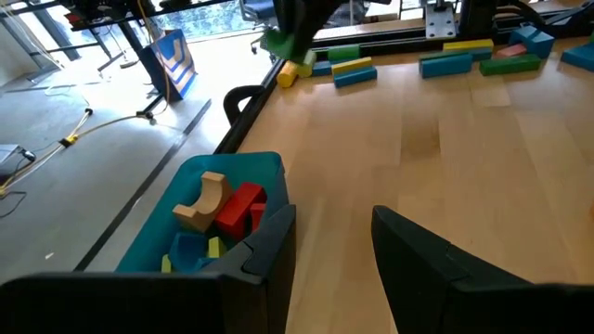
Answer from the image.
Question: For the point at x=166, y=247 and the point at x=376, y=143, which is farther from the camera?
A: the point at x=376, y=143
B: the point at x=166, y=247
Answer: A

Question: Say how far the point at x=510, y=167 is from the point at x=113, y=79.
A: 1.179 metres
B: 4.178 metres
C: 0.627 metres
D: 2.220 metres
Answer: B

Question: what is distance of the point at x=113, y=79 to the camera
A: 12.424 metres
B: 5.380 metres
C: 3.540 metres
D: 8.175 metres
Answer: C

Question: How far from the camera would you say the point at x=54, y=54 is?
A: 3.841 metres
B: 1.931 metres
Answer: A

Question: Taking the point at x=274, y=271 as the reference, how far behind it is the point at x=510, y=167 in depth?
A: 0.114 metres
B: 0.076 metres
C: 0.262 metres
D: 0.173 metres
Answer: C

